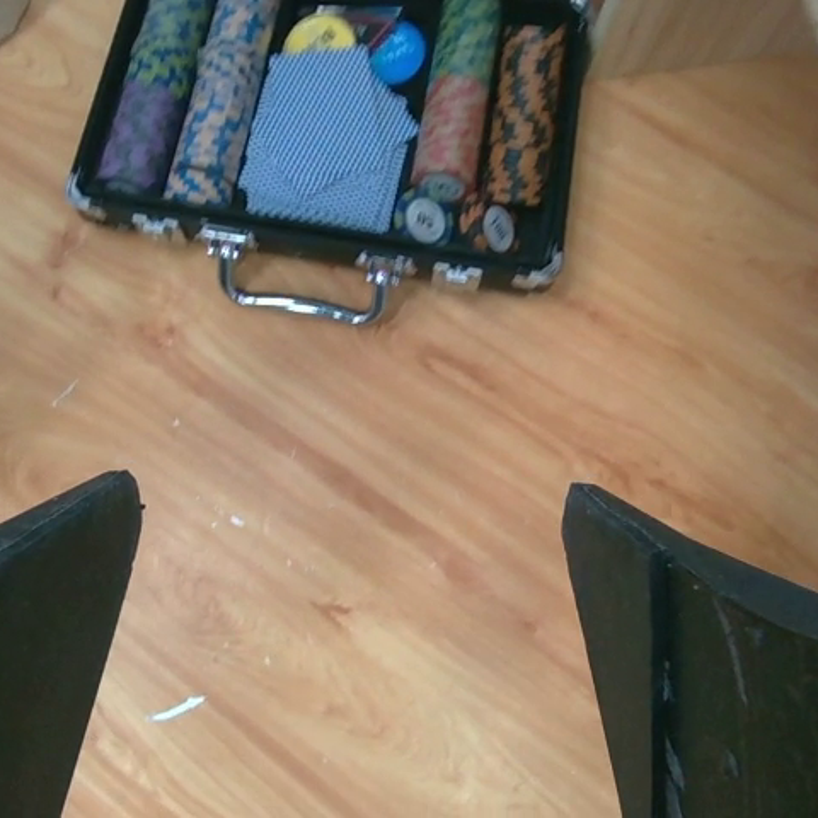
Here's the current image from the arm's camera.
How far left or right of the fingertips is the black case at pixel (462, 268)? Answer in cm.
5.4 cm right
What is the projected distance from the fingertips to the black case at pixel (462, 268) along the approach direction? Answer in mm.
252 mm
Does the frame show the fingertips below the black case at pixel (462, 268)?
yes
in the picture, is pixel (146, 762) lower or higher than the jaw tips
lower
